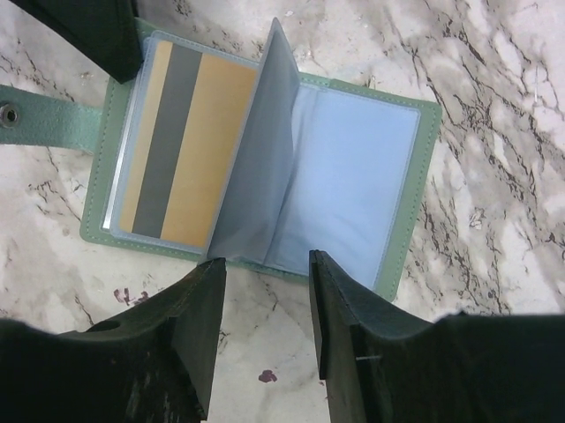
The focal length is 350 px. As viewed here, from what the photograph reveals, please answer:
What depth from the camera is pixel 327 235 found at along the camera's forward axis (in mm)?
181

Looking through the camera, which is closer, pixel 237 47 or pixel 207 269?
pixel 207 269

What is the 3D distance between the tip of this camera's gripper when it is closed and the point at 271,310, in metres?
0.049

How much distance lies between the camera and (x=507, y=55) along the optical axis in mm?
174

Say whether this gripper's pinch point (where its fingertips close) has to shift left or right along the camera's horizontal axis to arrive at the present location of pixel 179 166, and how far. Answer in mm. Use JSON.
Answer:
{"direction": "left", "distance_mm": 41}

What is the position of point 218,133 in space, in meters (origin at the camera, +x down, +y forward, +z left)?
(-0.036, 0.154, 0.030)

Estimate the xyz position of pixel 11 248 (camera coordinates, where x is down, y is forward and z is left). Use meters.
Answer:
(0.018, 0.181, 0.145)

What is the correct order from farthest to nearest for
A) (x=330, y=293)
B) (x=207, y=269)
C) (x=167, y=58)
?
(x=167, y=58)
(x=207, y=269)
(x=330, y=293)

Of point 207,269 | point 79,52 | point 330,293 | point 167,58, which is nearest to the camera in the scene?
point 330,293

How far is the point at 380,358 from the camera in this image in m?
0.048

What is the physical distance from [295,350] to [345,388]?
121 mm

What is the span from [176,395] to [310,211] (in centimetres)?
11.7

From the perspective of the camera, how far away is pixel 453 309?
0.614 ft

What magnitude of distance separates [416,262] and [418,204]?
0.031 meters

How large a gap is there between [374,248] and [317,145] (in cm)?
6.2

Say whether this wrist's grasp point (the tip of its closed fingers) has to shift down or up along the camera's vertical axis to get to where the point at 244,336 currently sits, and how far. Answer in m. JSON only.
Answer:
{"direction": "down", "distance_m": 0.047}

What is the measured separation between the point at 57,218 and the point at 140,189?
62mm

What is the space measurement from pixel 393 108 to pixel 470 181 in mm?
56

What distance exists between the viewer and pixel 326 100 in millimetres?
175

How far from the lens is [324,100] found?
17.5cm

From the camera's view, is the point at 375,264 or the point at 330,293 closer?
the point at 330,293

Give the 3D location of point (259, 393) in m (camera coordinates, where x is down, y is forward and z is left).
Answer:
(0.100, 0.191, 0.014)

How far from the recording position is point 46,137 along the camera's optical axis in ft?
0.488

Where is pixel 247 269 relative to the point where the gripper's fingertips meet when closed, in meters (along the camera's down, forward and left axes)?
(0.010, 0.034, 0.014)

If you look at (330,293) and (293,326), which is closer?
(330,293)

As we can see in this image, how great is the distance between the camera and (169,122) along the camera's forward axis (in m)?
0.151

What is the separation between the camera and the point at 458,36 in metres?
0.173
